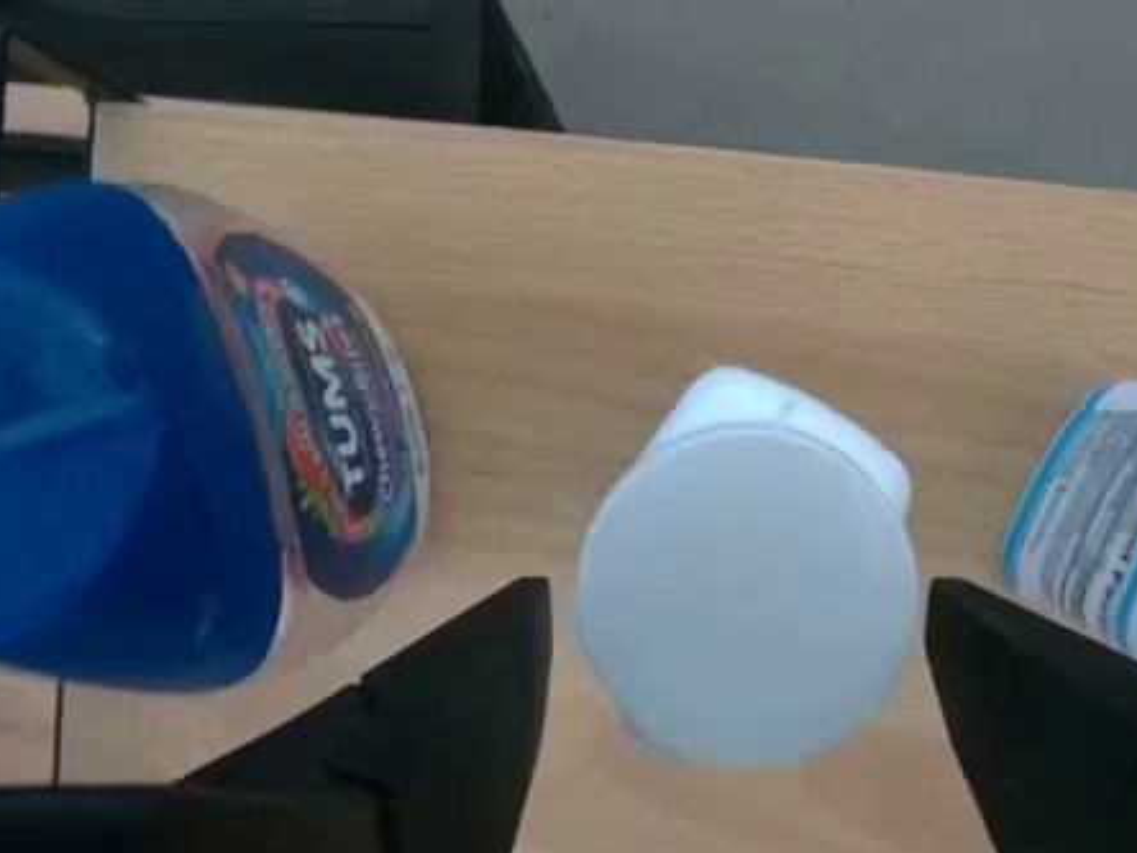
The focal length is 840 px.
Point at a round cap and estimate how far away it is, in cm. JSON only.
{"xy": [746, 590], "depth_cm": 8.9}
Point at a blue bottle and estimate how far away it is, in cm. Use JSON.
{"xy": [144, 477], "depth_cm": 9.4}
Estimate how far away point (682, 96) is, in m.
0.797
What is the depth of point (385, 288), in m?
0.181
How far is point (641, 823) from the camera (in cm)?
18.3
